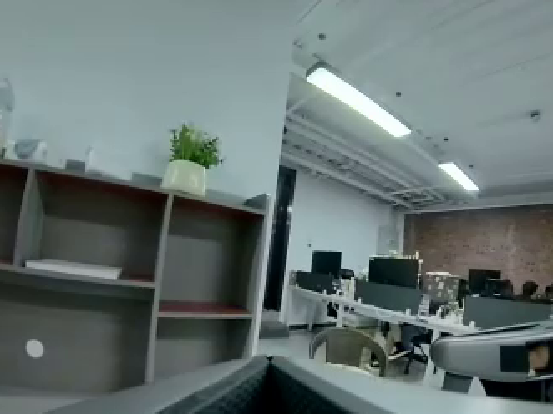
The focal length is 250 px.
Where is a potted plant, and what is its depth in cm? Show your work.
Location: (192, 151)
Endpoints: (170, 155), (216, 163)
Size in the image = √((216 − 170)² + (163 − 155)²) = 47 px
Actual size ≈ 11.5 cm
Distance from the camera = focal length × actual size ÷ size in the image = 250 × 11.5 ÷ 47 = 61.2 cm
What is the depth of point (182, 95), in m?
0.669
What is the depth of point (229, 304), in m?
0.728
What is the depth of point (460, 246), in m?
4.301
